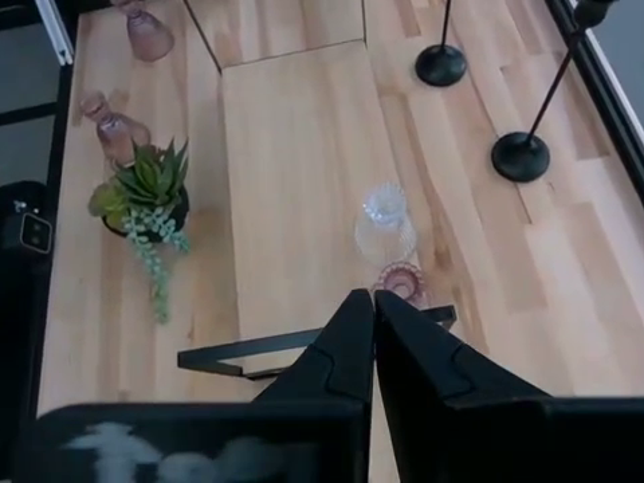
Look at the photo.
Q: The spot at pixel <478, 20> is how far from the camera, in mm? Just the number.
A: 621
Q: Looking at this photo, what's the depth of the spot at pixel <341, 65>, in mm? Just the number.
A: 569
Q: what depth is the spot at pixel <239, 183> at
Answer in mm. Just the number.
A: 525
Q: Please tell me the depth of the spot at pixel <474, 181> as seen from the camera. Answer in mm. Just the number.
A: 529
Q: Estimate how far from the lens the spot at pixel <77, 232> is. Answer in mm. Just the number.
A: 584
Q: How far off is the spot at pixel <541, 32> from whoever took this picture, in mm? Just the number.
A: 597
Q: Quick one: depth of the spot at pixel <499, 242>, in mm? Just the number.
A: 496
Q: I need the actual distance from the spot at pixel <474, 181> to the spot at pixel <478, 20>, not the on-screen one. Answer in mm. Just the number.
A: 265
